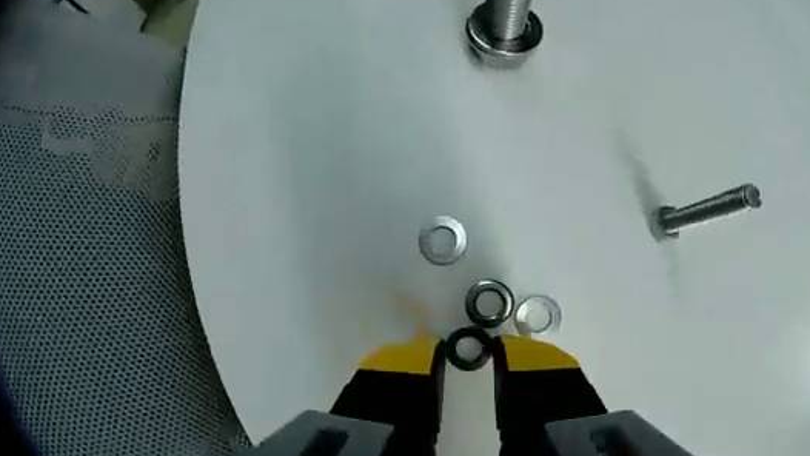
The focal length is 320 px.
Q: Hey, how wide's the washer located at 485,287, in m?
A: about 0.020 m
